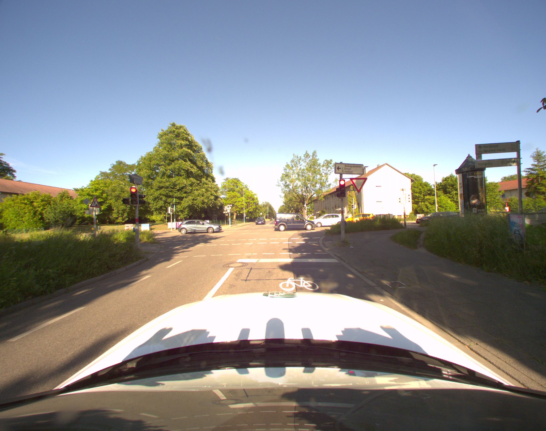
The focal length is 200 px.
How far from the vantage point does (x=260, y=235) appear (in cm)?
1591

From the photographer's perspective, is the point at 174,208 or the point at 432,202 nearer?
the point at 174,208

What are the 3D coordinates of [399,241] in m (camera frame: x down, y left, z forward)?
(1.15, -5.37, 8.90)

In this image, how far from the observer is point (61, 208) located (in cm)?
3196

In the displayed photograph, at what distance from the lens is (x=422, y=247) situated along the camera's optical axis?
7.97m

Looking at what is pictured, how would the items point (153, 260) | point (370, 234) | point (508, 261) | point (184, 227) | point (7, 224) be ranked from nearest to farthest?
1. point (508, 261)
2. point (153, 260)
3. point (370, 234)
4. point (184, 227)
5. point (7, 224)

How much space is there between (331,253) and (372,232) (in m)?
6.00

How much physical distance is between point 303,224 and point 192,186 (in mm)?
19431

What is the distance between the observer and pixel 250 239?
13.3 metres

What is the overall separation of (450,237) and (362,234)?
19.7ft

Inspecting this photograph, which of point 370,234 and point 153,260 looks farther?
point 370,234

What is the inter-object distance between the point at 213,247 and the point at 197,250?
33.0 inches

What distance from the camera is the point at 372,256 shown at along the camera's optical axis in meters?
6.94

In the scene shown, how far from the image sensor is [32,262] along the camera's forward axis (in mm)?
5031

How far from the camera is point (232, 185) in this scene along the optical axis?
56463mm

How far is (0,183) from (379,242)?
2439 inches

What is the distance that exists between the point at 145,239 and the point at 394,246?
48.2 feet

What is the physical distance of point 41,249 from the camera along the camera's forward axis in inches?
225

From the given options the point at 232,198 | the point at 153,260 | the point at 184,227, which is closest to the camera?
the point at 153,260

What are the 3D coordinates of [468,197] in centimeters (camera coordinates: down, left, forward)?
(-126, -1455, 1552)

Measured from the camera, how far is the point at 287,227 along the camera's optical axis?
20.2 m

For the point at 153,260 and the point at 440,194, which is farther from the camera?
the point at 440,194

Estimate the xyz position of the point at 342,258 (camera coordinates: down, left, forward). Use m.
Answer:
(1.50, -2.25, 7.01)
